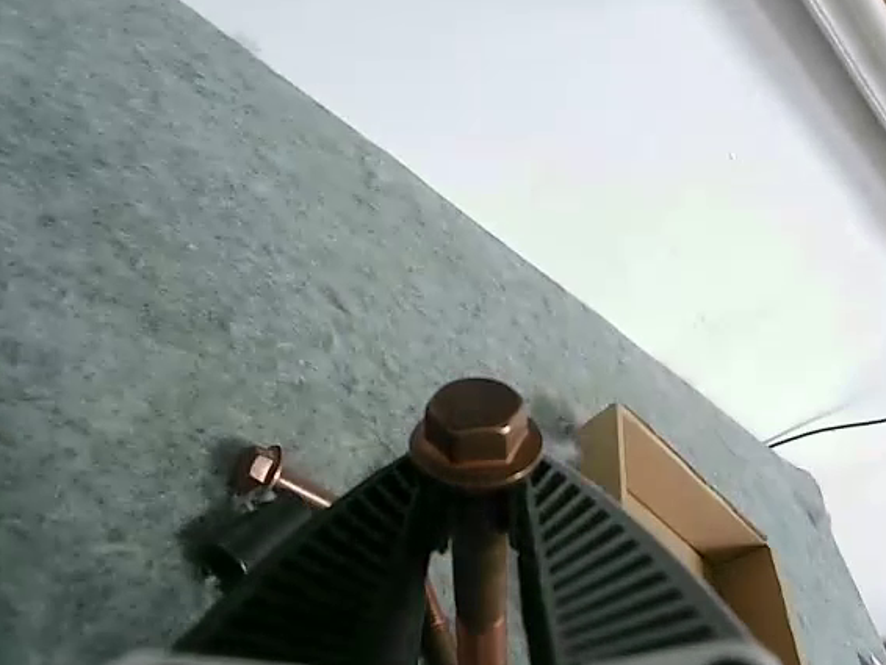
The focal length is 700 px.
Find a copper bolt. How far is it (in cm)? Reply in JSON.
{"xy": [478, 442], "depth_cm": 11.1}
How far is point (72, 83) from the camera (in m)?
0.285
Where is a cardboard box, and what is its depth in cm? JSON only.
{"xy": [739, 575], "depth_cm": 45.1}
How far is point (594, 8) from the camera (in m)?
0.415
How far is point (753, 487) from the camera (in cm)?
62.9
